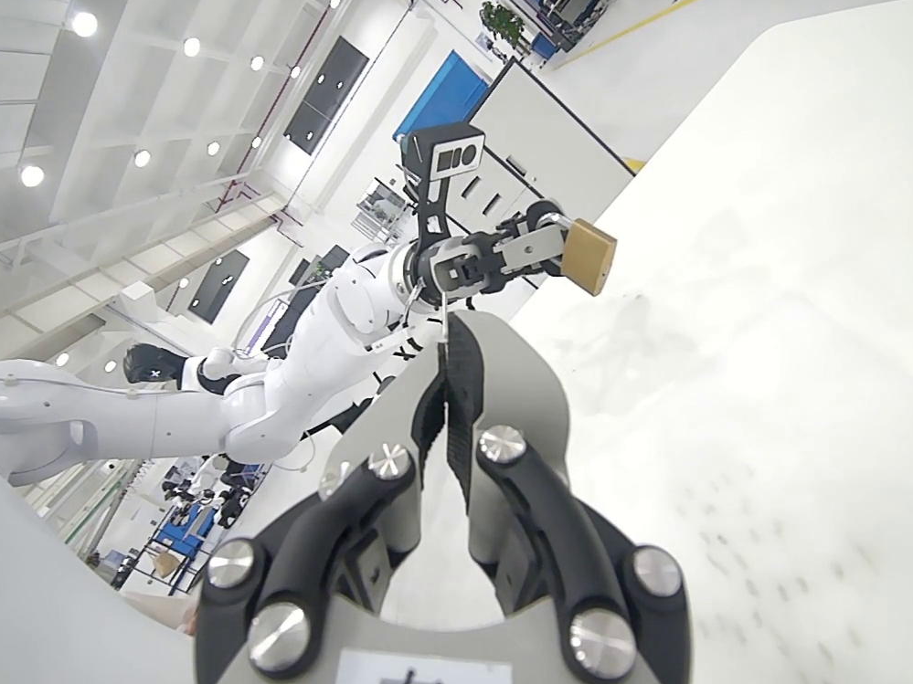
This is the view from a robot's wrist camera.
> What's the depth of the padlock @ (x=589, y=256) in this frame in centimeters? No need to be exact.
29cm
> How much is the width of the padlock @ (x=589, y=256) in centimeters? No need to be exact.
3cm
